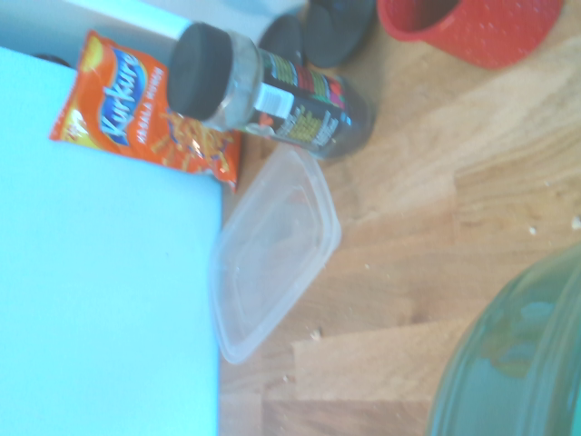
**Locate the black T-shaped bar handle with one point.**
This photo doesn't show any black T-shaped bar handle.

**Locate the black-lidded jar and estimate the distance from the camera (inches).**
(264, 91), 14 inches

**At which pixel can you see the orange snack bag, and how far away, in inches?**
(150, 109), 23 inches

